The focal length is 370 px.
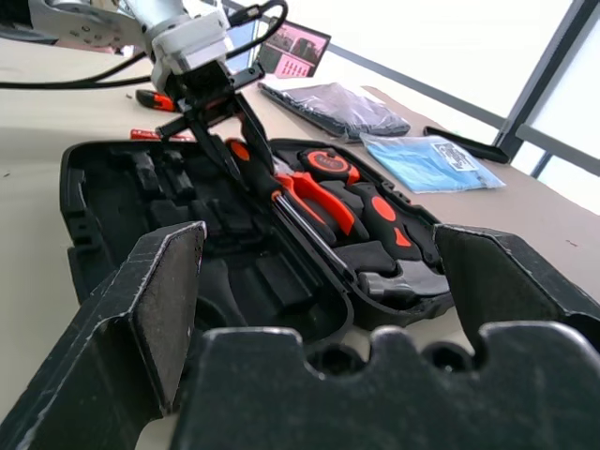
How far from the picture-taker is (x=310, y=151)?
0.421m

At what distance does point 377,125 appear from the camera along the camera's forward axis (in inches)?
24.36

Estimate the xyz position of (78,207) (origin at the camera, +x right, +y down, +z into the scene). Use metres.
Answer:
(-0.138, -0.009, 0.233)

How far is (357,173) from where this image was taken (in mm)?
406

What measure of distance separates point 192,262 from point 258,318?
0.132 metres

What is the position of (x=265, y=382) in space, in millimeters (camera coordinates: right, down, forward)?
(-4, 20, 45)

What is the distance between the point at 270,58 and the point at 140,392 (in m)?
1.102

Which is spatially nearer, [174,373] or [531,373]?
[531,373]

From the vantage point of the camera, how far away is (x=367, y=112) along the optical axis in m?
0.625

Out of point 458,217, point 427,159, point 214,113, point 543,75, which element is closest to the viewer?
point 214,113

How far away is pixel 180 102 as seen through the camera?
0.322m

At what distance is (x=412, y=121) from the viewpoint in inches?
30.65

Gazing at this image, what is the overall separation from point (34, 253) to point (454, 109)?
0.845 meters

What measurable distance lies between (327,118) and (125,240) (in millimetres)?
401

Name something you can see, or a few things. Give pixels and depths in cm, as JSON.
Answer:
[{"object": "screwdriver", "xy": [273, 188], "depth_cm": 30.2}]

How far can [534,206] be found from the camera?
54.7cm

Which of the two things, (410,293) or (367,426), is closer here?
(367,426)

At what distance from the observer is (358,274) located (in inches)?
10.26
